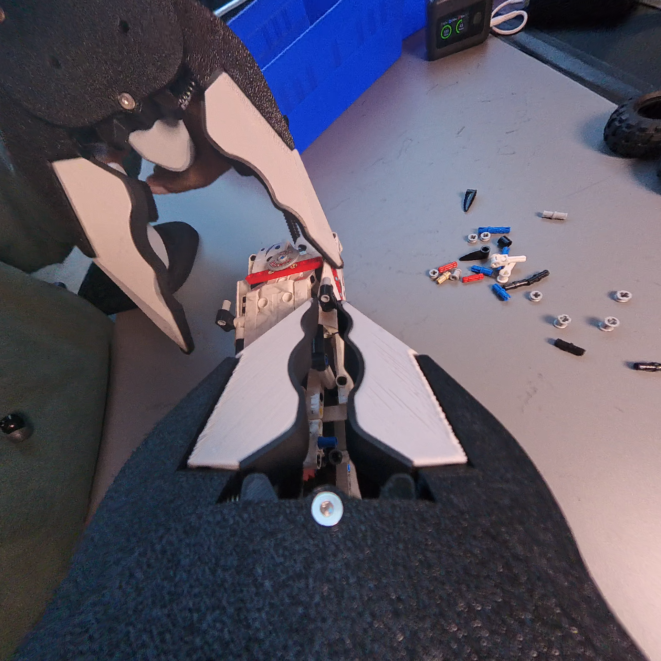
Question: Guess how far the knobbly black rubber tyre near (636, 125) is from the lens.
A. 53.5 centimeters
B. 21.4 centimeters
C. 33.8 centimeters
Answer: B

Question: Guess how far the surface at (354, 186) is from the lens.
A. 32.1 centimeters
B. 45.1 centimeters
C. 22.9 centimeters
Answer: A

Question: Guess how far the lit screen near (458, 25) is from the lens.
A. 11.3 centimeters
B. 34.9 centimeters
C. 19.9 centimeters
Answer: B

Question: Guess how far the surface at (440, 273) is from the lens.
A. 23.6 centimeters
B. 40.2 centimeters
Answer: A

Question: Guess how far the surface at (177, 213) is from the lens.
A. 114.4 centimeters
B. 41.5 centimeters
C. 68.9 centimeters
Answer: B

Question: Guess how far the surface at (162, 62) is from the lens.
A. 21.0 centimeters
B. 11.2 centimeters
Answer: B

